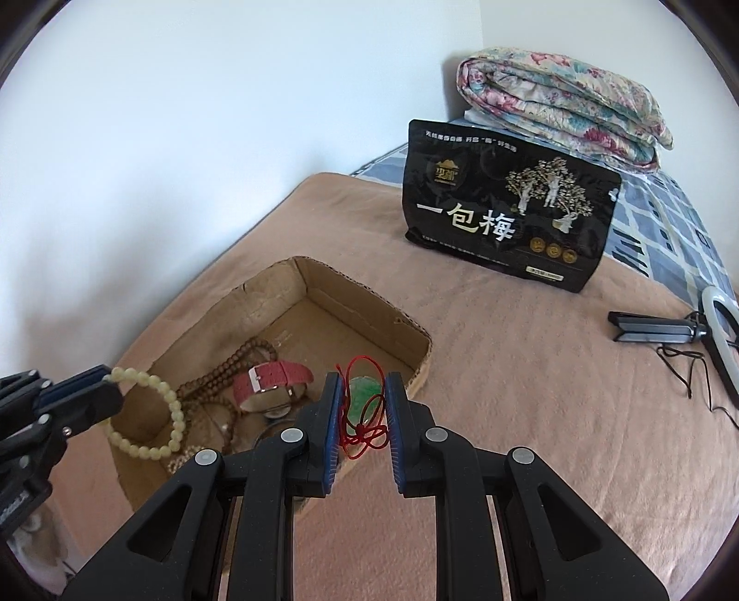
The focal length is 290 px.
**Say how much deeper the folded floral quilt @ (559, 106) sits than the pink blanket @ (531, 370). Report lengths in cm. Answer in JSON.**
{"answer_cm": 30.9}

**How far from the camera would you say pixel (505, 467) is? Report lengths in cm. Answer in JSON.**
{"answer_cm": 6.5}

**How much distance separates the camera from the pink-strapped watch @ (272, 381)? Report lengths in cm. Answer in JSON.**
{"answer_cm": 18.5}

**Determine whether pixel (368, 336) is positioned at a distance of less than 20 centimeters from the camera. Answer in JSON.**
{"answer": false}

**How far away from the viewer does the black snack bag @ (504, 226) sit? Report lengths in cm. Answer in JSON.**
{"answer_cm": 26.6}

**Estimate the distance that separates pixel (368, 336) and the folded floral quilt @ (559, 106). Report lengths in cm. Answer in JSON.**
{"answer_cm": 89.4}

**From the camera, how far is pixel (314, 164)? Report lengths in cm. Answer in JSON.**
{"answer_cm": 47.6}

